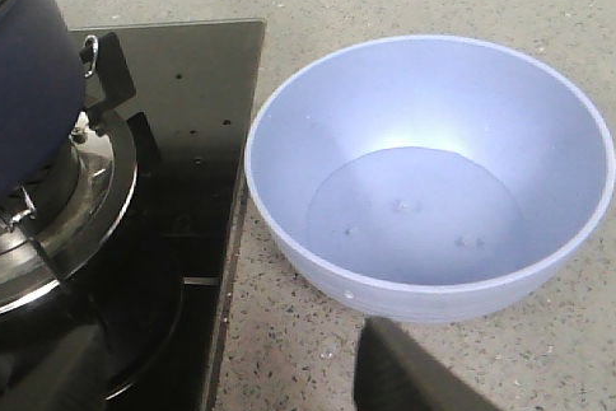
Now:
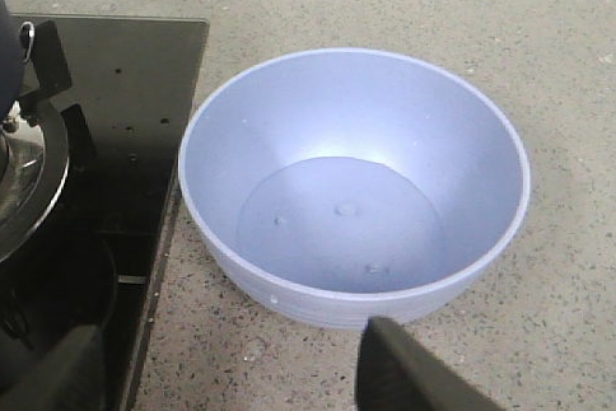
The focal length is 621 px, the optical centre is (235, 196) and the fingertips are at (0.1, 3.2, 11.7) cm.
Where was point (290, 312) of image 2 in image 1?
[366, 307]
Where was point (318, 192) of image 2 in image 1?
[388, 185]
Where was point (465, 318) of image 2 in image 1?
[551, 307]
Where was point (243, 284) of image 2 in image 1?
[316, 280]
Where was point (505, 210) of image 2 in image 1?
[589, 193]
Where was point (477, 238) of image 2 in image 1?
[560, 224]
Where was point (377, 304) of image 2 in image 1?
[456, 296]
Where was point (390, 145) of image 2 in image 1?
[460, 131]
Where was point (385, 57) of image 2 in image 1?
[449, 42]
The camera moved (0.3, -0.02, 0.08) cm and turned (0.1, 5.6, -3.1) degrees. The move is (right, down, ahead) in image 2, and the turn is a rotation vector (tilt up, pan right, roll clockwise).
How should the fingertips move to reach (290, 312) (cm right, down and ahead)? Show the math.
Same point in image 1: (366, 307)
Lens distortion: small
Corrected for the turn = (366, 307) rotated by (-0.1, -5.6, 3.1) degrees = (298, 312)
Shift in x = 298 - 290 = 8 px, too small to triangulate
Estimated depth ~ 24.9 cm
Right of the camera = (x - centre x) * depth / focal length = (290 - 235) * 24.9 / 621 = 2.2 cm
Down from the camera = (y - centre y) * depth / focal length = (312 - 196) * 24.9 / 621 = 4.7 cm
Offset = (right, down, depth) - fingertips = (2.2, 4.7, 24.9) - (0.1, 3.2, 11.7) = (2.1, 1.5, 13.2) cm
Would closing now pinch that exact spot? no
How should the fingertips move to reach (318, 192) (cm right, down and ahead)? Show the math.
Same point in image 1: (388, 185)
Lens distortion: small
Corrected for the turn = (388, 185) rotated by (-0.1, -5.6, 3.1) degrees = (325, 193)
Shift in x = 325 - 318 = 7 px, too small to triangulate
Estimated depth ~ 34.0 cm
Right of the camera = (x - centre x) * depth / focal length = (318 - 235) * 34.0 / 621 = 4.5 cm
Down from the camera = (y - centre y) * depth / focal length = (192 - 196) * 34.0 / 621 = -0.2 cm
Offset = (right, down, depth) - fingertips = (4.5, -0.2, 34.0) - (0.1, 3.2, 11.7) = (4.4, -3.4, 22.3) cm
Would closing now pinch that exact spot? no
